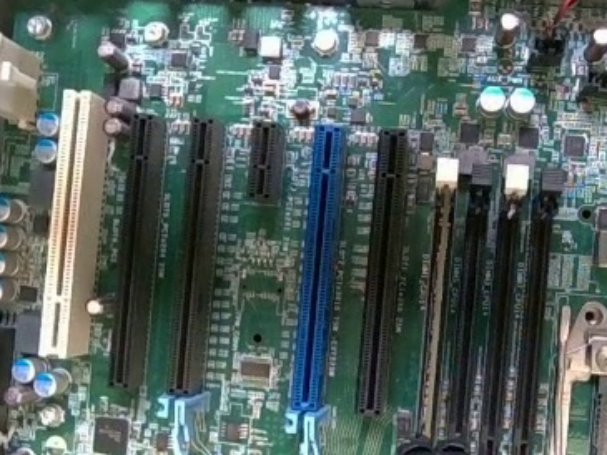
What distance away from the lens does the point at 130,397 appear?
22.4 centimetres

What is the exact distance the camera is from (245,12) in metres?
0.229

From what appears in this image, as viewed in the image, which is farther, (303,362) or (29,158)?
(29,158)

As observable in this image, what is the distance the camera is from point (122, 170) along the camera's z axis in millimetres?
231

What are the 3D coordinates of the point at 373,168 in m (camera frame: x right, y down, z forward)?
(0.023, -0.019, 0.215)

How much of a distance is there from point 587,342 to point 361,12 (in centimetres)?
13.0

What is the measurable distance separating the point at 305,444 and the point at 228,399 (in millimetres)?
34

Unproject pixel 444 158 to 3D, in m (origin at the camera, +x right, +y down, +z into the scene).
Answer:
(0.046, -0.022, 0.211)

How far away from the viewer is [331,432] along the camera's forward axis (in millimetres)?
209

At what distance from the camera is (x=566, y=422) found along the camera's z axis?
193 millimetres

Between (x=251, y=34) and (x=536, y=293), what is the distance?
12.7cm

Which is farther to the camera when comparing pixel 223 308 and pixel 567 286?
pixel 223 308

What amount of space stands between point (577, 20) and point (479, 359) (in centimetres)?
11.3

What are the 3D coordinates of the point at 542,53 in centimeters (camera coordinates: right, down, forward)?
(7.3, -5.3, 19.7)

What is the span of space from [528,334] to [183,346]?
0.110m

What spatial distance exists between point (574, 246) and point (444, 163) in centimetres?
5.1

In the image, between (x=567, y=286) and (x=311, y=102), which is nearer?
(x=567, y=286)

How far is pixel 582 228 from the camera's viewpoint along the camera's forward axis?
0.655 feet

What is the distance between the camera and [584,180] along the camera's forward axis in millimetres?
201

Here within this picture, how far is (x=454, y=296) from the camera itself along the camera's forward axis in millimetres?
203

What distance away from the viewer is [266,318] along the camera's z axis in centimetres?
21.8
